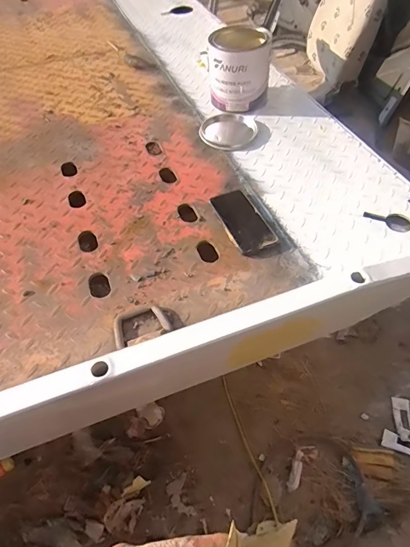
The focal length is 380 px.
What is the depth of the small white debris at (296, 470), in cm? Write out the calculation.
Edge pixels: (301, 450), (290, 492)
Actual size ≈ 14.8 cm
Size in the image = √((301 - 290)² + (492 - 450)²) = 43 px
Depth = focal length × actual size / size in the image = 380 × 14.8 / 43 = 130.8 cm
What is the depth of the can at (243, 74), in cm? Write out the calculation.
Edge pixels: (239, 25), (239, 113)
Actual size ≈ 22.3 cm
Size in the image = 113 - 25 = 88 px
Depth = focal length × actual size / size in the image = 380 × 22.3 / 88 = 96.3 cm
